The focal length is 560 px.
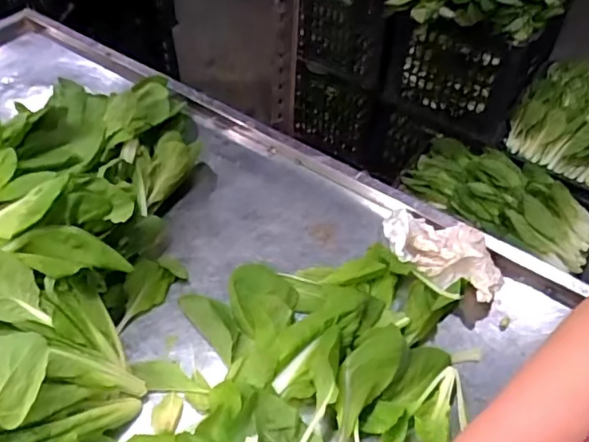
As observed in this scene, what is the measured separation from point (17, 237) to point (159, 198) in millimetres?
179

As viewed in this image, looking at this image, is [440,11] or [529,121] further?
[529,121]

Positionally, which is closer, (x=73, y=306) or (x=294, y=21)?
(x=73, y=306)

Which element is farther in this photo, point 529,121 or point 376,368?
point 529,121

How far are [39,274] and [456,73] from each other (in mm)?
1014

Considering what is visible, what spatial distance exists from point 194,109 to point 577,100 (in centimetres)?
99.4

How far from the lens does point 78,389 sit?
501 millimetres

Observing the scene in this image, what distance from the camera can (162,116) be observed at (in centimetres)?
68.5

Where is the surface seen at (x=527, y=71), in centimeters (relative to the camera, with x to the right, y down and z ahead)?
(56.6, -36.3, 136.3)

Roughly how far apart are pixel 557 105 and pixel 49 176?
1.191m

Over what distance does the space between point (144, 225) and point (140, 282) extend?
2.52 inches

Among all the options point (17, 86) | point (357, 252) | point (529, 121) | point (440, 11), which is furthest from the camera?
point (529, 121)

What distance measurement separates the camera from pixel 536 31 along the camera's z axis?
1140 millimetres

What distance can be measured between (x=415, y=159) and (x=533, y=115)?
0.307 meters

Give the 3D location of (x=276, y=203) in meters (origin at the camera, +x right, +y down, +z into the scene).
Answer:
(-0.023, -0.023, 0.721)

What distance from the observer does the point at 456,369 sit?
23.02 inches

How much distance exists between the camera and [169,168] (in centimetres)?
67.9

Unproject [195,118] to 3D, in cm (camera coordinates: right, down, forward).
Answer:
(-14.1, -14.7, 80.3)

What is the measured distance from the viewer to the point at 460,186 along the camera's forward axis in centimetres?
123.3

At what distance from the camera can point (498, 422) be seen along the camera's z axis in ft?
1.214

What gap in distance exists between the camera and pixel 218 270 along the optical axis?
657mm

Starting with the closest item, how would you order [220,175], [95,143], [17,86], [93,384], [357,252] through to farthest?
[93,384] → [95,143] → [357,252] → [220,175] → [17,86]

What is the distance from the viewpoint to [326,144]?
5.304ft
